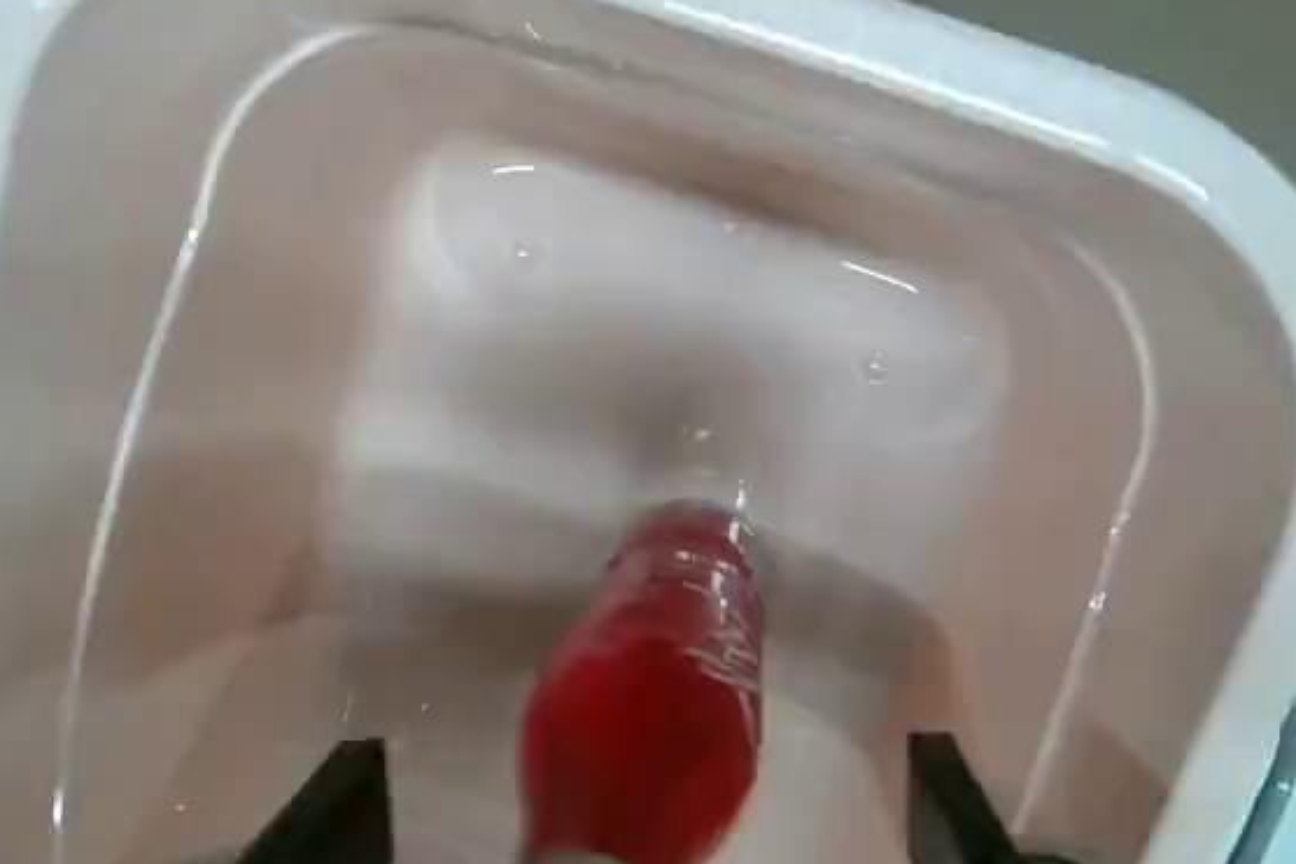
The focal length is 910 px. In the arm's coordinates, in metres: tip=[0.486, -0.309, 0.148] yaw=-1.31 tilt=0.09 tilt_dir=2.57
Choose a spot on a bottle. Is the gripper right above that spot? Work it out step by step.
Bottle: at (656, 704)
Where the gripper would land: (667, 691)
Gap right in the image ≈ -0.001 m
Gap up in the image ≈ -0.001 m
Image right, in the arm's axes = (cos(yaw), sin(yaw)) = (cos(-1.31), sin(-1.31)) = (0.258, -0.966)
Image up, in the arm's axes = (-sin(yaw), cos(yaw)) = (0.966, 0.258)
Move = gap right · image right + gap up · image up = -0.001 · (0.258, -0.966) + (-0.001) · (0.966, 0.258) = (-0.001, 0.001) m
Target = tip + move = (0.486, -0.309) + (-0.001, 0.001) = (0.485, -0.308) m
Length of the move = √((-0.001)² + 0.001²) = 0.001 m
Lined up (within 0.02 m)? 0.001 < 0.02, so yes
